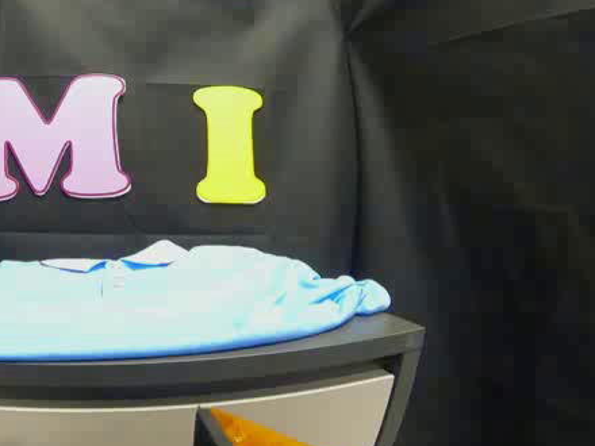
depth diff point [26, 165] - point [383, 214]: -30 centimeters
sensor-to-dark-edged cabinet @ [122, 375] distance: 21 centimeters
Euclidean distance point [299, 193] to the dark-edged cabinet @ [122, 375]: 88 centimeters
